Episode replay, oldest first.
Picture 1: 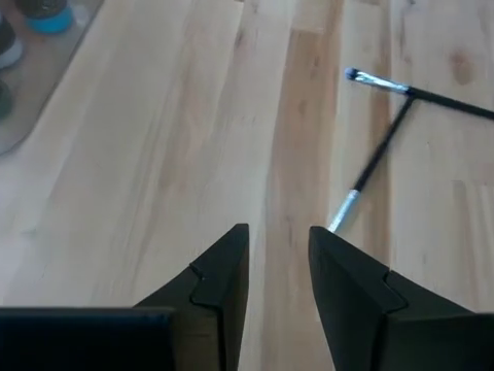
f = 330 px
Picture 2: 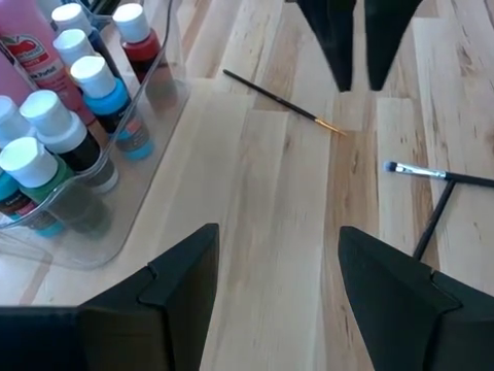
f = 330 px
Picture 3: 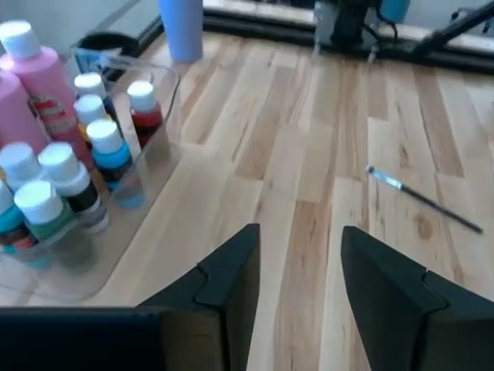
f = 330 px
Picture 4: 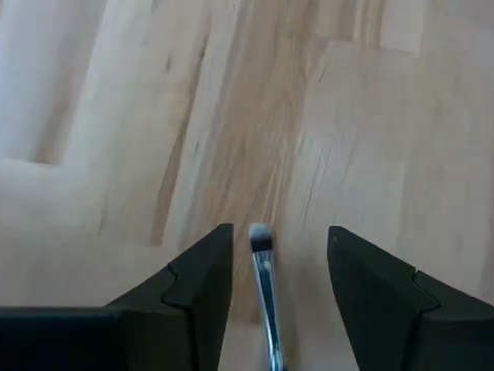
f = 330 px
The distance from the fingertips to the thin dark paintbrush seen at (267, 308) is 2.8 centimeters.
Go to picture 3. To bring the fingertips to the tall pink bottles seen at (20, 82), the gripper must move 23.5 centimeters to the left, 4.4 centimeters up and 20.8 centimeters forward.
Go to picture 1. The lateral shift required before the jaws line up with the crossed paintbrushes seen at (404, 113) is 10.8 centimeters to the right.
